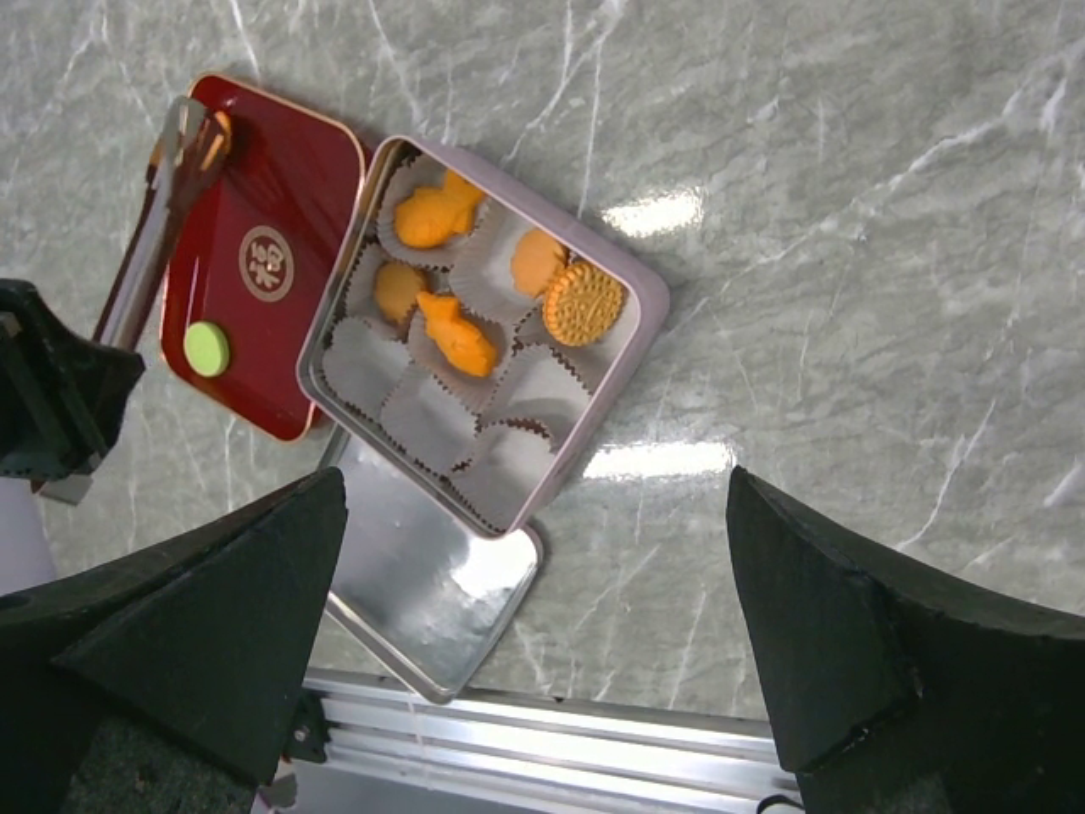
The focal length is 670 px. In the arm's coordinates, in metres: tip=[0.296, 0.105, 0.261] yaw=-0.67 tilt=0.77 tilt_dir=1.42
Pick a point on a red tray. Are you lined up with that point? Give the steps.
Red tray: at (261, 238)
Where the gripper would land if lowered straight down: (745, 344)
Gap right in the picture: about -0.355 m
Gap up in the picture: about 0.062 m
Picture right, in the arm's axes = (cos(yaw), sin(yaw)) = (cos(-0.67), sin(-0.67)) = (0.784, -0.621)
Picture up, in the arm's axes = (-sin(yaw), cos(yaw)) = (0.621, 0.784)
Move = gap right * picture right + gap up * picture up = -0.355 * (0.784, -0.621) + 0.062 * (0.621, 0.784) = (-0.240, 0.269) m
New position = tip + move = (0.296, 0.105) + (-0.240, 0.269) = (0.056, 0.374) m
Distance to move = sqrt((-0.240)^2 + 0.269^2) = 0.361 m
Lined up (within 0.02 m)? 0.361 >= 0.02, so no
